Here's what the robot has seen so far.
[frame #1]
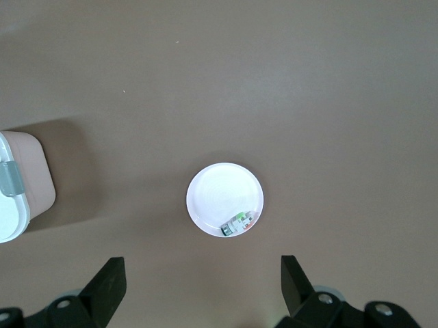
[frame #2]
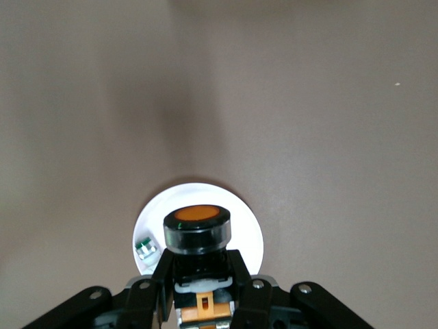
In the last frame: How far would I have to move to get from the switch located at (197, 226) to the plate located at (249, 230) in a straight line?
Around 10.0 inches, point to point.

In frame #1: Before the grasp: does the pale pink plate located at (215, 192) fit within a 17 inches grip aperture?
Yep

